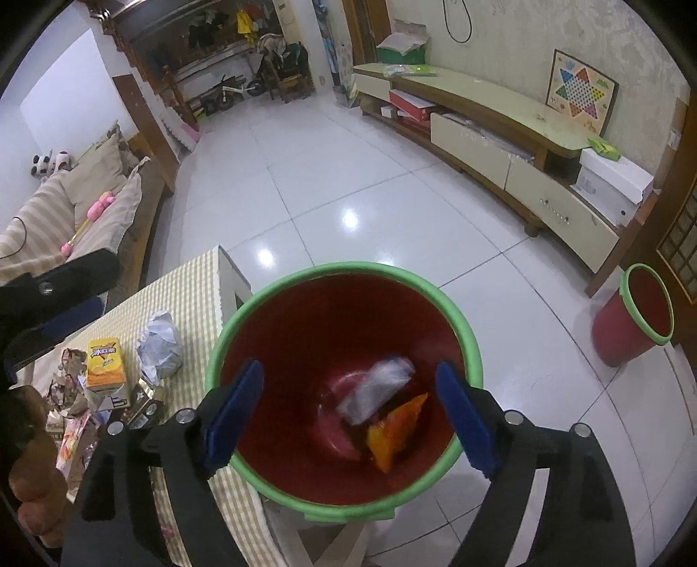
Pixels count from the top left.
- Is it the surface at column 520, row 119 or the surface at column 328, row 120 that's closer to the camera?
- Should be the surface at column 520, row 119.
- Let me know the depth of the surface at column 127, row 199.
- Roughly 929 millimeters from the viewpoint.
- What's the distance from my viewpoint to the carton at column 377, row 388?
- About 341 millimeters from the camera.
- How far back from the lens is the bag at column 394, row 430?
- I'd say 306 millimeters.
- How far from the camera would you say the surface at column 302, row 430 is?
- Roughly 321 millimeters.
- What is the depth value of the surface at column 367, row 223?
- It's 985 millimeters away.
